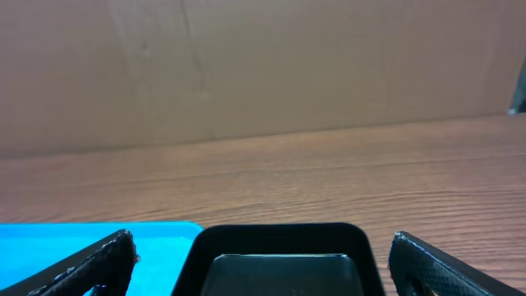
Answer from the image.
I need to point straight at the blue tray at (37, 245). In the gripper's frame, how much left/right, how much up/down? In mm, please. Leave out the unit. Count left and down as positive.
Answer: (325, 217)
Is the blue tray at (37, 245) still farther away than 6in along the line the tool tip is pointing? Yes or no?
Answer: yes
